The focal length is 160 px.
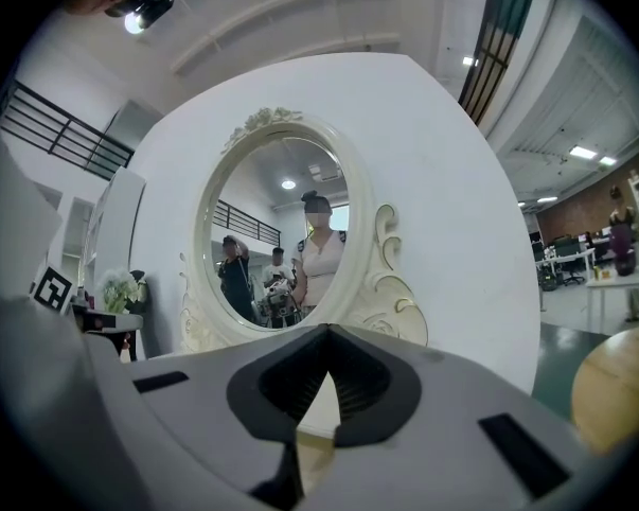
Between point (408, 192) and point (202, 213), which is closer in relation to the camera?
point (408, 192)

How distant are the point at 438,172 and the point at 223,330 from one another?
25.22 inches

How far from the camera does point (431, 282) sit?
26.2 cm

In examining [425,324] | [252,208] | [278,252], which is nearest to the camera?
[425,324]

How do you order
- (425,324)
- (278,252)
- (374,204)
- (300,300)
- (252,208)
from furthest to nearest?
(252,208), (278,252), (300,300), (374,204), (425,324)

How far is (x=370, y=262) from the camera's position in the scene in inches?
10.89

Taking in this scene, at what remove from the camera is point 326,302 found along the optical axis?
28.7 cm

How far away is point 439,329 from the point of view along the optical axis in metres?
0.243

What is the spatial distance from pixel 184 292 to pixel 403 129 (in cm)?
79.1

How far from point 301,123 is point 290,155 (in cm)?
9.6

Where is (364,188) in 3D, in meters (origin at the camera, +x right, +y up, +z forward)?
(0.087, 0.133, 0.293)

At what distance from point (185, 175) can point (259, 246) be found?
1.759ft

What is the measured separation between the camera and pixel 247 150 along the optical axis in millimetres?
463

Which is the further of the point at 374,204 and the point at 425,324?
the point at 374,204

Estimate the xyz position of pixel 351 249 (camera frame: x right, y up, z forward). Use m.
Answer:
(0.058, 0.011, 0.286)

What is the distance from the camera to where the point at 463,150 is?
280mm

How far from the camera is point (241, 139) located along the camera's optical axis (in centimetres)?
43.5

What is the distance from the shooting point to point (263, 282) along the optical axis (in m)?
0.395

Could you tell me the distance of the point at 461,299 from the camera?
242mm

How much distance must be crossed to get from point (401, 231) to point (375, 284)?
4.59 inches

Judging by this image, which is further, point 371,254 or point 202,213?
point 202,213

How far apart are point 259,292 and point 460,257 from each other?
0.464 m

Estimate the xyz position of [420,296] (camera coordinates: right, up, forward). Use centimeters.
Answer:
(18.5, -7.7, 26.0)
